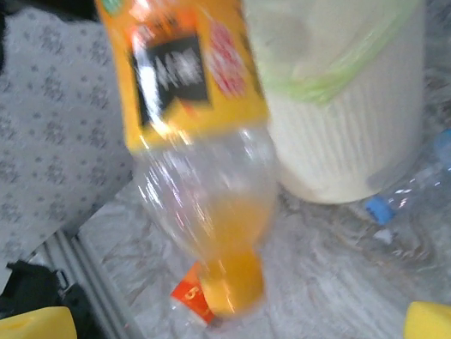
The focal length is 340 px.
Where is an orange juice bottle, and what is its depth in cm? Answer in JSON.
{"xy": [195, 114], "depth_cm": 12.1}
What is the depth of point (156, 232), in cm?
58.5
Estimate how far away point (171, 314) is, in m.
0.46
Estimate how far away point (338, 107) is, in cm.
31.9
